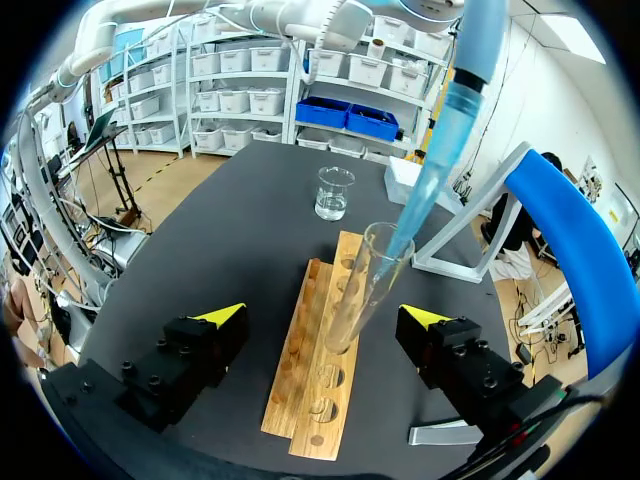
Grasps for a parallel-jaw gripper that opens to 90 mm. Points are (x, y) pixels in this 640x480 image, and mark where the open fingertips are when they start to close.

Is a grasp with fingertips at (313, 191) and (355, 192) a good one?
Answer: Yes

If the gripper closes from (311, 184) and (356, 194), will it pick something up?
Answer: Yes

